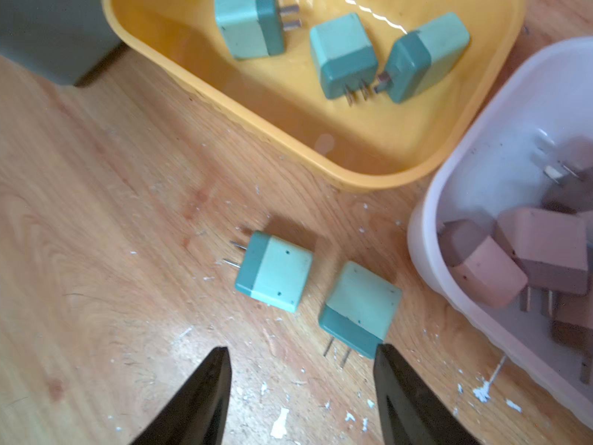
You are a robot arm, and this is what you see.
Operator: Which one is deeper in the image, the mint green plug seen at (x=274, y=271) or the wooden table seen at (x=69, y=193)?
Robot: The wooden table, I'd say.
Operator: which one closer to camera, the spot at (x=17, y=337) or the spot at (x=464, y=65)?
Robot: Pretty sure it's the spot at (x=464, y=65).
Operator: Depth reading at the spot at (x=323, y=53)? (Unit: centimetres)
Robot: The spot at (x=323, y=53) sits about 18.1 centimetres away.
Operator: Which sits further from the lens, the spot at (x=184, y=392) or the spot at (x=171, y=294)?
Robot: It would be the spot at (x=171, y=294).
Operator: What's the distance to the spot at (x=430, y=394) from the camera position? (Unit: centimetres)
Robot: It's 7.0 centimetres away.
